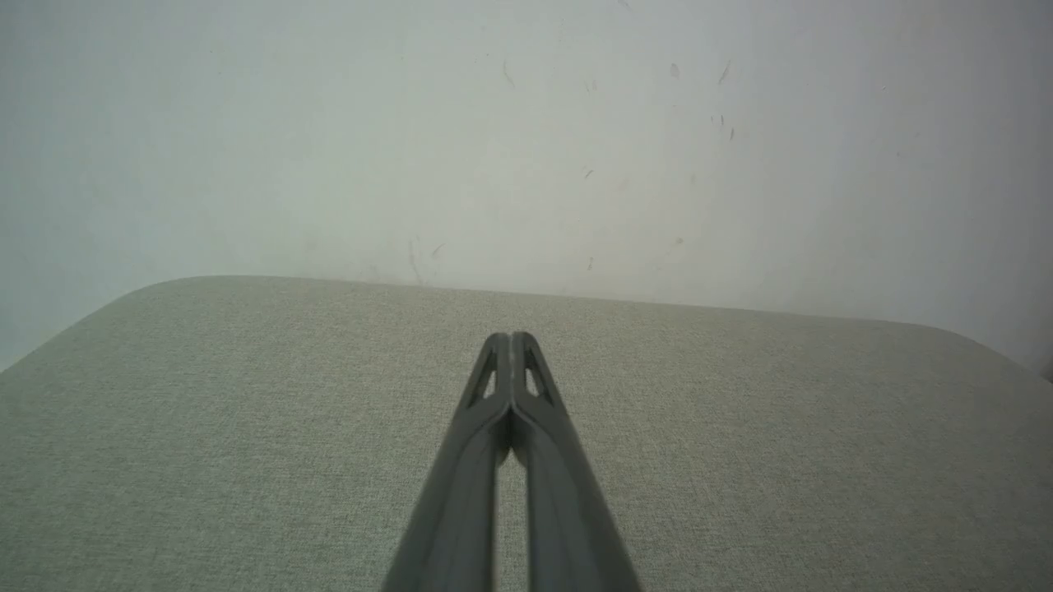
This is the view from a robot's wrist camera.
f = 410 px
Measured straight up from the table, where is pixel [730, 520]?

0.0 centimetres

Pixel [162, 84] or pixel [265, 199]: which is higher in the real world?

pixel [162, 84]

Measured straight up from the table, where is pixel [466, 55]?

23.5 centimetres

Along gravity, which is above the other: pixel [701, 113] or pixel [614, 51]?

pixel [614, 51]

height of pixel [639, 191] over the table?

8.9 centimetres

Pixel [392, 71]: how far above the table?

21.0 centimetres

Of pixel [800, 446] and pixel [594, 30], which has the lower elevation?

pixel [800, 446]

